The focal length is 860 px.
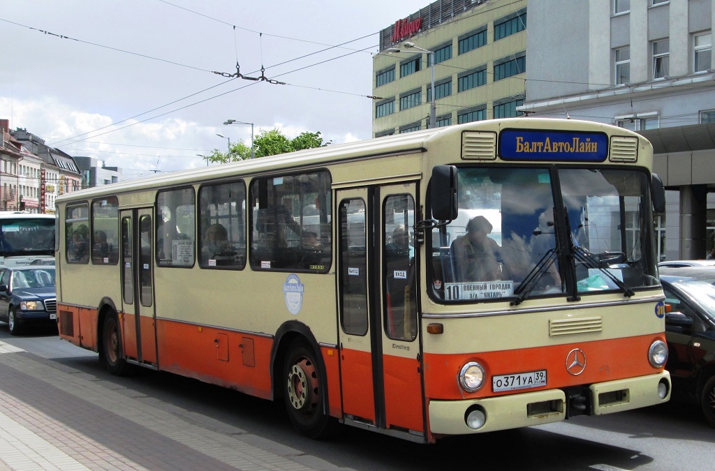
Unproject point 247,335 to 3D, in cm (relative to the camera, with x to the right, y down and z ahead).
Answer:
(-123, 112, 958)

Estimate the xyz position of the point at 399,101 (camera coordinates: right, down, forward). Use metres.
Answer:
(3.60, -11.44, 73.25)

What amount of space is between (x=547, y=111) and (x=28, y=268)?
1051 inches

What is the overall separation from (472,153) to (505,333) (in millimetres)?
1447

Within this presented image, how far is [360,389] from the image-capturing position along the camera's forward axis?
7621 mm

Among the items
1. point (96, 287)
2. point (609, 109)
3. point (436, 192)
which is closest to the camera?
point (436, 192)

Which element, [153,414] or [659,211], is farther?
[153,414]

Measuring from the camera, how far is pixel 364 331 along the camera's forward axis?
24.9 ft

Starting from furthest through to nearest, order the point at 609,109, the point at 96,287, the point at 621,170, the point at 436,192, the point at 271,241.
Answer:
the point at 609,109 → the point at 96,287 → the point at 271,241 → the point at 621,170 → the point at 436,192

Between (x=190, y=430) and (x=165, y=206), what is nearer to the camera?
(x=190, y=430)

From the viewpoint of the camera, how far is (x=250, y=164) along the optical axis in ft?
32.1

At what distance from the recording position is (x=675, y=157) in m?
28.5

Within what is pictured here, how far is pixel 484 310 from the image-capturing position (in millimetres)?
6695

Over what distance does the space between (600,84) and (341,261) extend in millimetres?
32869

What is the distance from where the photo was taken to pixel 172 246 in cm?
1155

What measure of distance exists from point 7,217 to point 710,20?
27172 millimetres

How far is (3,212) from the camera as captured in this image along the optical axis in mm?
28094

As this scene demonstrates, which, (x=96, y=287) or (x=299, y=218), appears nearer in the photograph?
(x=299, y=218)

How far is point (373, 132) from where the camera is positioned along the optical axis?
79.5 metres

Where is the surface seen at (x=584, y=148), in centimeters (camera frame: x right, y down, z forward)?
(195, -75, 741)

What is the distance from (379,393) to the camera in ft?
24.2

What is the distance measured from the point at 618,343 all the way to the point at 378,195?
2.42 meters

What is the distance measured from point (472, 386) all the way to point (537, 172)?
6.12 feet
